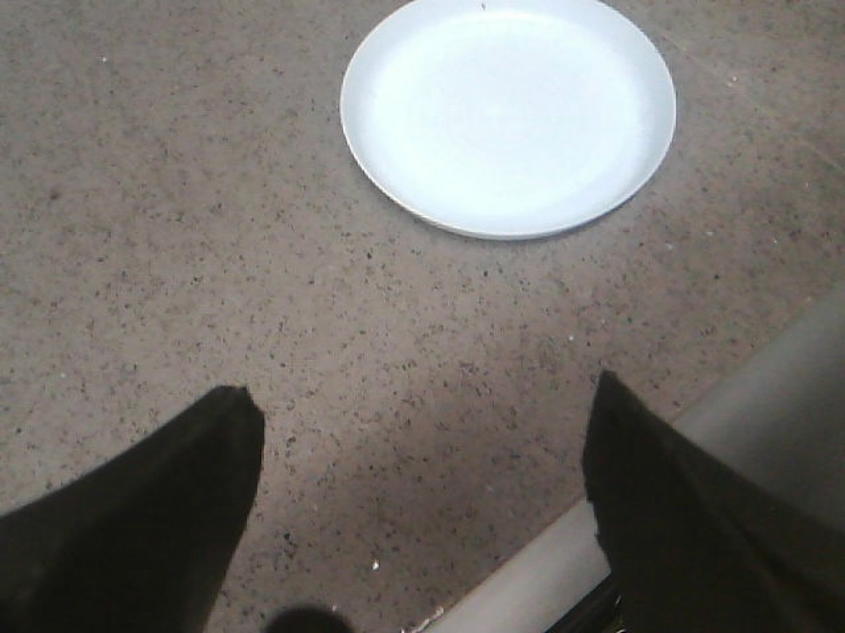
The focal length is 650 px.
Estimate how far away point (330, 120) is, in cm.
38.3
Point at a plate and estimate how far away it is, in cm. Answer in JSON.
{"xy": [508, 119], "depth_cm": 37.3}
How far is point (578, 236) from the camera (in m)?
0.341
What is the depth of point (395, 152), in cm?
36.3
